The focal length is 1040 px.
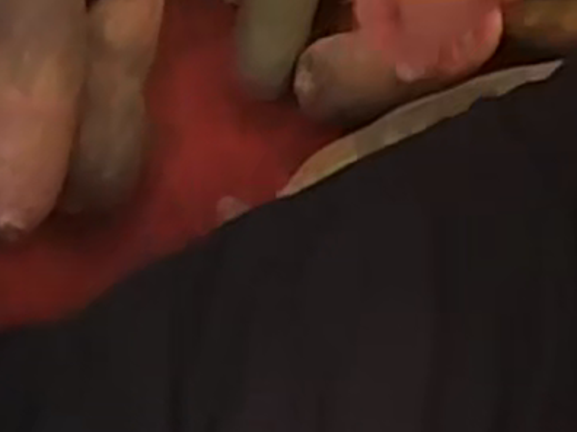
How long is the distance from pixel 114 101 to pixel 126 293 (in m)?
0.301

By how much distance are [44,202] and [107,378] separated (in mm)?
265

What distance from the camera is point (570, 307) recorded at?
0.374m

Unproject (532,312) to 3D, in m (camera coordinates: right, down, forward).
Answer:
(0.086, 0.034, 0.376)

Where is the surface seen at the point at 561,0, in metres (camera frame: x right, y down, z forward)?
(0.186, -0.147, 0.738)

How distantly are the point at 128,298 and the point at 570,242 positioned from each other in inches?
6.38

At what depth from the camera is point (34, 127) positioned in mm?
591

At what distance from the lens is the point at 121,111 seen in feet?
2.151

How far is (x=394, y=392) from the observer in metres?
0.361

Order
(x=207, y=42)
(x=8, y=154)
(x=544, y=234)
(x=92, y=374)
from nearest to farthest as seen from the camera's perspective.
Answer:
(x=92, y=374) < (x=544, y=234) < (x=8, y=154) < (x=207, y=42)

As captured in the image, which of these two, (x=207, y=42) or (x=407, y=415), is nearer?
(x=407, y=415)

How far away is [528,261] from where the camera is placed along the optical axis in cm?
38.7

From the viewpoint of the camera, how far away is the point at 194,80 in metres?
0.759

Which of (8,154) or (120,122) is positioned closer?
(8,154)

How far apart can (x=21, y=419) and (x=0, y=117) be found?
0.935 ft

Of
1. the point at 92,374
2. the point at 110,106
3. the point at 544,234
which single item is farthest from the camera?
the point at 110,106

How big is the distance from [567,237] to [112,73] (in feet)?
1.187

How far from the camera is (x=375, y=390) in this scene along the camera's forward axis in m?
0.361

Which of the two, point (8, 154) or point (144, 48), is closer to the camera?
point (8, 154)

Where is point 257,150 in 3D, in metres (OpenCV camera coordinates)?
(-0.024, -0.049, 0.782)

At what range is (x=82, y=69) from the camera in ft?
2.029

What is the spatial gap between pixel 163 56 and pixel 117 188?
0.129 meters

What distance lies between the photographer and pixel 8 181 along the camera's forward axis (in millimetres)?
590
